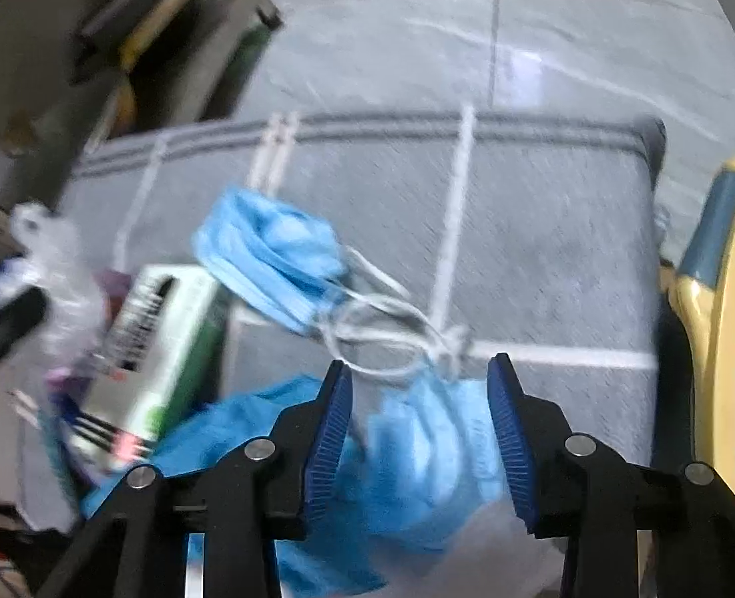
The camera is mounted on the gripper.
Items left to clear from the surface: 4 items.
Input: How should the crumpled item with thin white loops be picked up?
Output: Gently, by its loops
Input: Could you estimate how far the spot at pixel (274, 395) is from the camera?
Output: around 19.1cm
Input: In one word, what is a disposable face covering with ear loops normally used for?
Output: Protection
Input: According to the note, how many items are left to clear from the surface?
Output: There are 4 items left to clear from the surface.
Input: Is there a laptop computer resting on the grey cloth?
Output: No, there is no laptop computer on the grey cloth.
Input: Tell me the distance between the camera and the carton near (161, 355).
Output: around 19.5cm
